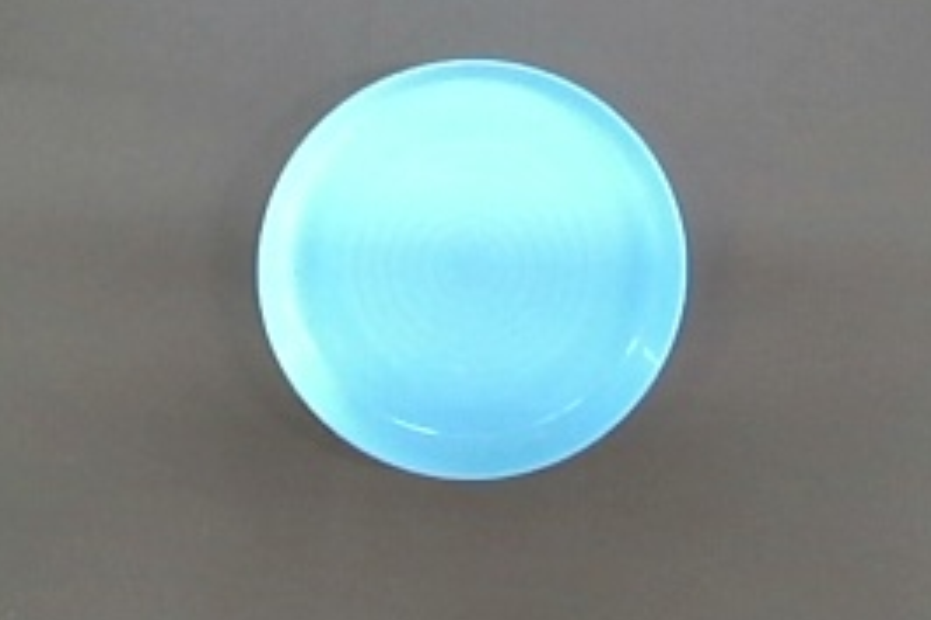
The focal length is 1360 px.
how wide would u say the pale blue plate near [470, 250] is
No need to be exact. 183 mm
Quick one: depth of the pale blue plate near [470, 250]? No need to be exact. That's 596 mm.
